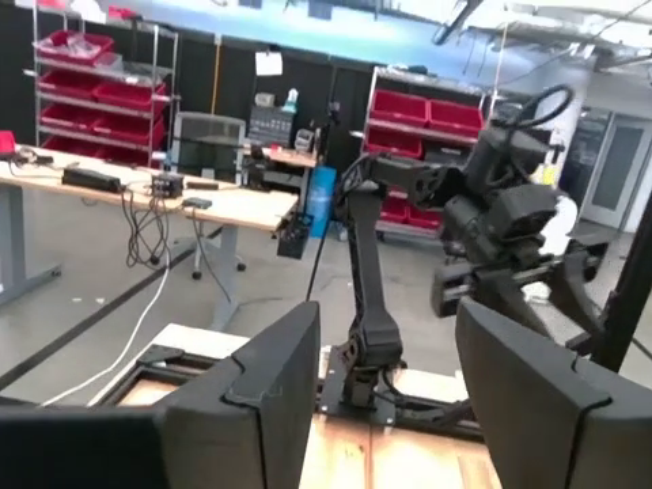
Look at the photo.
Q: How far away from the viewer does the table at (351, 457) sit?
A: Approximately 25.4 inches.
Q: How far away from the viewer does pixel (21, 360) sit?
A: Approximately 82.7 inches.
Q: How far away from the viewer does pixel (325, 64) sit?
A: Approximately 184.9 inches.
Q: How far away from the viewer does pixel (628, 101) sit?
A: Approximately 193.4 inches.
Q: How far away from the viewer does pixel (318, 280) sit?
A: Approximately 139.8 inches.
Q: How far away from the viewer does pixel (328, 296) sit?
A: Approximately 130.0 inches.
